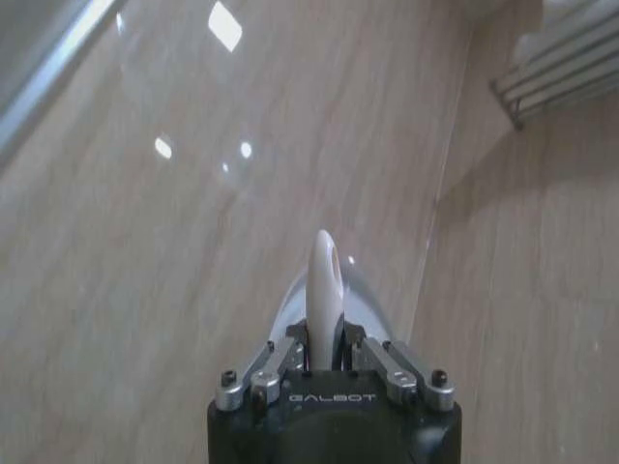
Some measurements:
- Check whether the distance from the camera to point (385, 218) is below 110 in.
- Yes.
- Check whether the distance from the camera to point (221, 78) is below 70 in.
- Yes.
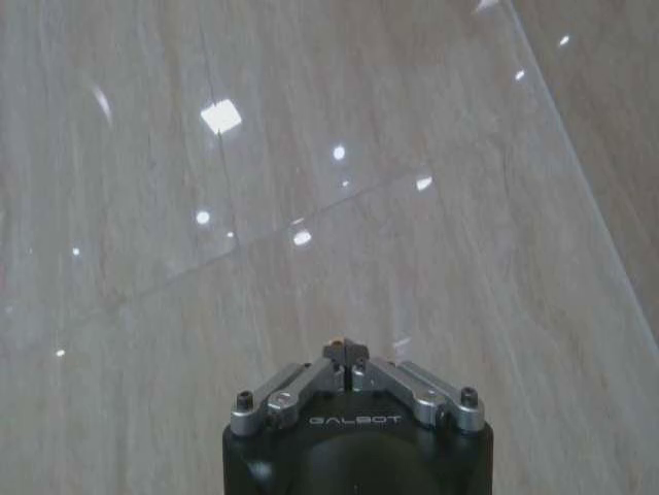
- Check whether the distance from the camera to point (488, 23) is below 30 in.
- Yes.
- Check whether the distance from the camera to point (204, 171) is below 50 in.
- Yes.
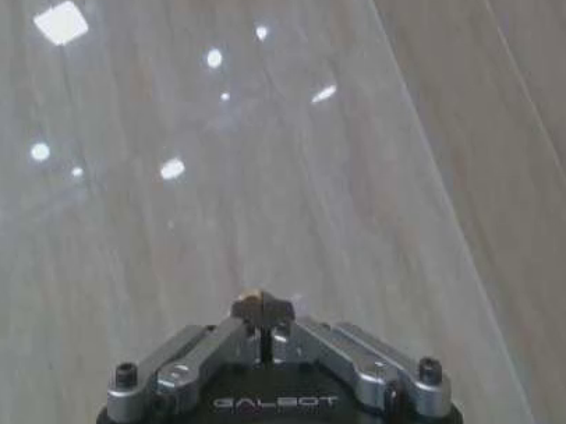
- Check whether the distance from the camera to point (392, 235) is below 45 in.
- Yes.
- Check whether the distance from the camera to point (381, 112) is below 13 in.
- No.
